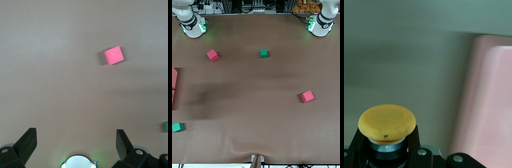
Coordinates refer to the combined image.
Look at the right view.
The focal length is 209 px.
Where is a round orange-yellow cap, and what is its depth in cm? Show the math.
Location: (387, 123)
Opposite edges: (358, 124), (416, 124)
Apparent size = 416 - 358 = 58 px
Real size ≈ 4.0 cm
Depth = focal length * real size / apparent size = 209 * 4.0 / 58 = 14.4 cm
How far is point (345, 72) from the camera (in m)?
0.389
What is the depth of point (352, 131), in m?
0.436
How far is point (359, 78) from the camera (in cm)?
39.0
